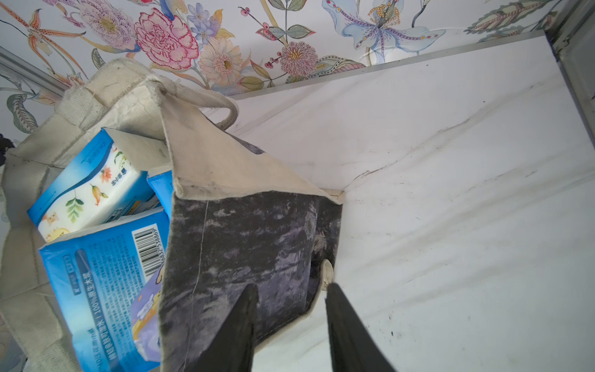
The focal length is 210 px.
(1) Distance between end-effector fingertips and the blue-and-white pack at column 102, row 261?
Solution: 8.1 inches
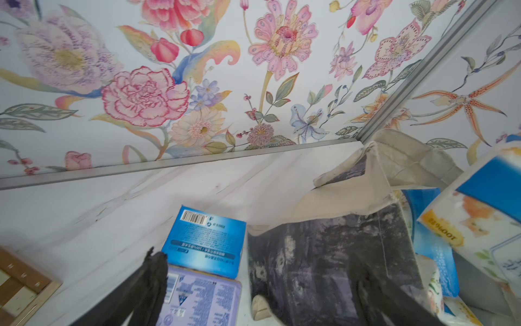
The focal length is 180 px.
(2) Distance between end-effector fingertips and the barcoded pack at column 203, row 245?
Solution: 10.1 inches
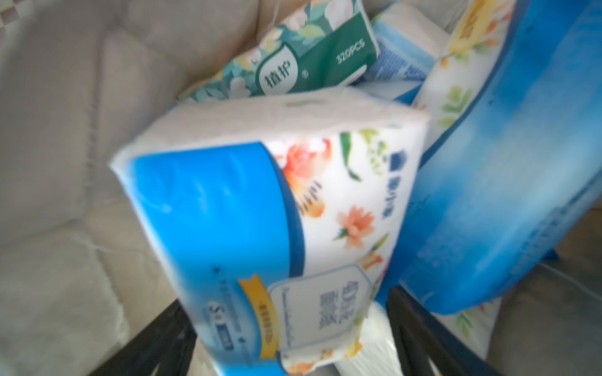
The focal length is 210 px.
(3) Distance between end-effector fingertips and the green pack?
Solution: 4.9 inches
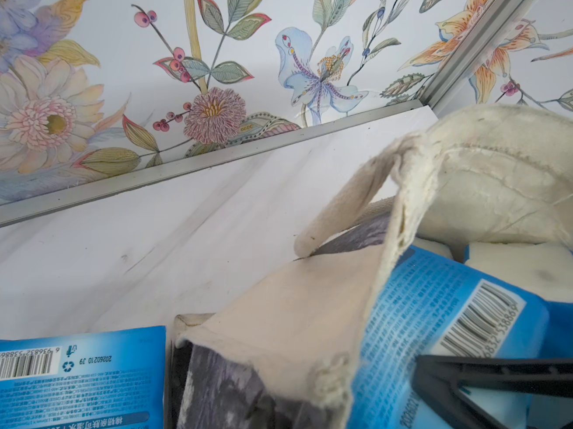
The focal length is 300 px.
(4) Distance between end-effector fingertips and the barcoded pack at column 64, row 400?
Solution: 8.6 inches
